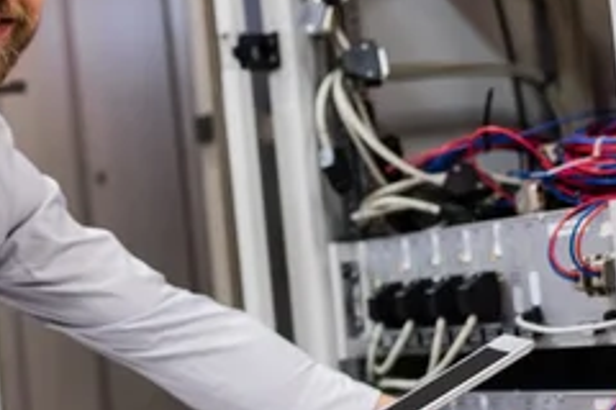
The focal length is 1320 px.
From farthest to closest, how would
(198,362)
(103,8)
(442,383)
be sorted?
(103,8) > (198,362) > (442,383)

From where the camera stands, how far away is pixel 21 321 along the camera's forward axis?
2128mm

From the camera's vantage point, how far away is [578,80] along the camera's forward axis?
239 cm

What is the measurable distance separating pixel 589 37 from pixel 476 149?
23.1 inches

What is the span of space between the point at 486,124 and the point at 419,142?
123mm

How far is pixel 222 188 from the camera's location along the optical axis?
2055mm

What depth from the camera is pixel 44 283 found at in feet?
4.98

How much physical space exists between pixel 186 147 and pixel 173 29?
19cm

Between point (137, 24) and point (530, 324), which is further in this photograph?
point (137, 24)

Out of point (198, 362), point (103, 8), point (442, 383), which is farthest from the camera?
point (103, 8)

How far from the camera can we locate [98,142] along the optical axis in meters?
2.19

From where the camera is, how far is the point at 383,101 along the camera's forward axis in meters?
2.15

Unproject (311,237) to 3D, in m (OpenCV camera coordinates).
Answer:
(0.00, 0.05, 1.97)

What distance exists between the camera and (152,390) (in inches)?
83.9

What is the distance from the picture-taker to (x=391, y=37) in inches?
85.9

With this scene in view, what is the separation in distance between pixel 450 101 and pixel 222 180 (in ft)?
1.41

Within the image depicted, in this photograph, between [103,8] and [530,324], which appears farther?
[103,8]

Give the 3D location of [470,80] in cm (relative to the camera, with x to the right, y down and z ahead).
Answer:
(27, -21, 227)

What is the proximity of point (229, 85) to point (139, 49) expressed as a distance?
220mm

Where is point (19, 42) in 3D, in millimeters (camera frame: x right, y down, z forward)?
(-286, -163, 1305)

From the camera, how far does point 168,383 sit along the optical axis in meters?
1.54

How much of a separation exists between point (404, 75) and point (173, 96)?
368 millimetres
